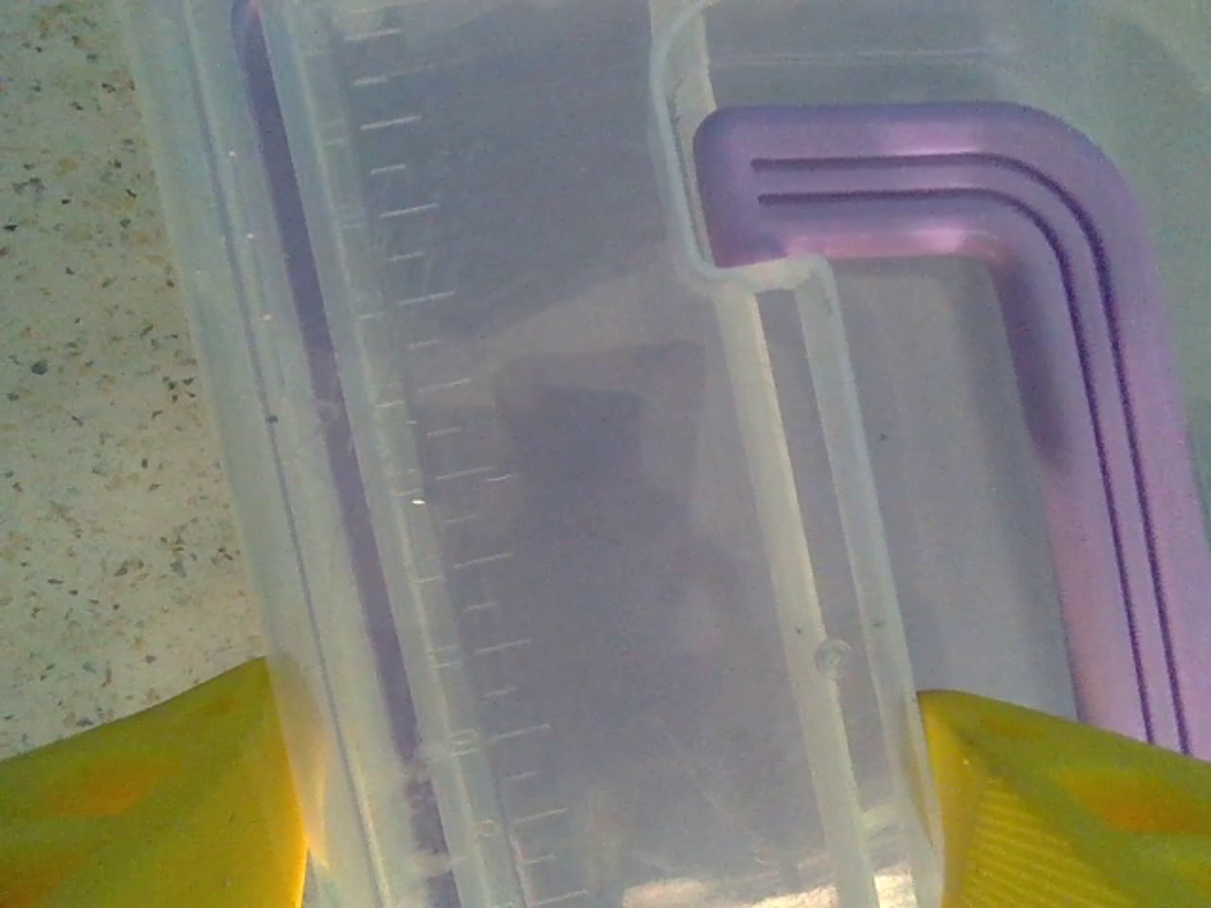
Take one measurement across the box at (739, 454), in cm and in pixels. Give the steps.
True size ~ 24.8 cm
Edges: (228, 454), (1189, 454)
Apparent size = 1189 - 228 = 961 px
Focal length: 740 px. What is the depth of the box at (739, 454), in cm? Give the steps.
Depth = focal length * true size / apparent size = 740 * 24.8 / 961 = 19.1 cm
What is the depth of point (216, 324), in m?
0.185
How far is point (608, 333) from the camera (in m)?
0.209
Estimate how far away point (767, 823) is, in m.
0.204
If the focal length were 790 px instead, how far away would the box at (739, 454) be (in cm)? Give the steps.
Depth = focal length * true size / apparent size = 790 * 24.8 / 961 = 20.4 cm
